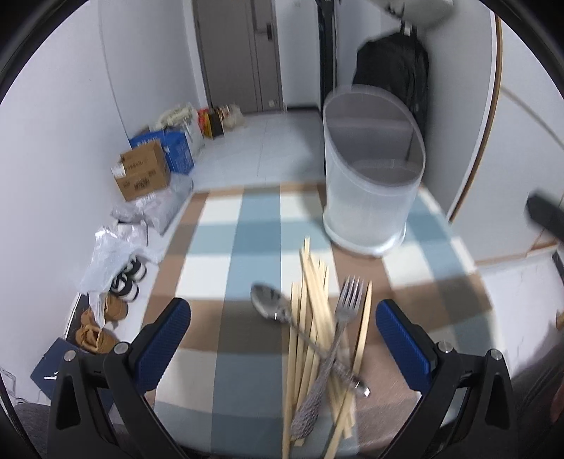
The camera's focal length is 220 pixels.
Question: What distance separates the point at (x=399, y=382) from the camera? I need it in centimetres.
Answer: 14.9 cm

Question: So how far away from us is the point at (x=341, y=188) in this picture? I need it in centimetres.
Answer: 20.6 cm

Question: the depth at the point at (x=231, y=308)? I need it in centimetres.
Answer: 22.0 cm

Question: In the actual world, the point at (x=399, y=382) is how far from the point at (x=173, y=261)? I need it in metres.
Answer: 0.301 m

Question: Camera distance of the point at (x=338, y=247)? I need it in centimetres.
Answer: 26.9 cm

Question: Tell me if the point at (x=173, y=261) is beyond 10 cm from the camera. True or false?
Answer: True

